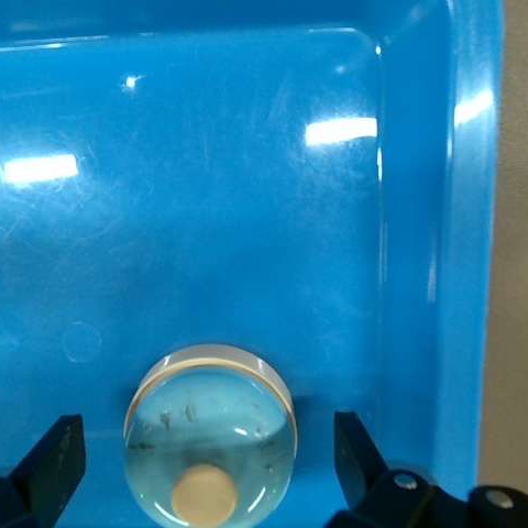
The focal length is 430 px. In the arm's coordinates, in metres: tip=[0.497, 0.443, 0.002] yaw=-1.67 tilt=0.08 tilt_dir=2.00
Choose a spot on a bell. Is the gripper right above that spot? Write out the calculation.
Bell: pixel (211, 435)
Going straight down, the gripper lands at: (208, 420)
Error right in the picture ≈ 0.005 m
Error up in the picture ≈ 0.013 m, ignoring height (the point only appears below the landing spot because of the viewpoint)
Picture right, in the arm's axes = (cos(yaw), sin(yaw)) = (cos(-1.67), sin(-1.67)) = (-0.099, -0.995)
Picture up, in the arm's axes = (-sin(yaw), cos(yaw)) = (0.995, -0.099)
Move = error right × picture right + error up × picture up = 0.005 × (-0.099, -0.995) + 0.013 × (0.995, -0.099) = (0.012, -0.006) m
New position = tip + move = (0.497, 0.443) + (0.012, -0.006) = (0.509, 0.437) m
Length of the move = √(0.012² + (-0.006)²) = 0.013 m
Lined up (within 0.02 m)? 0.013 < 0.02, so yes
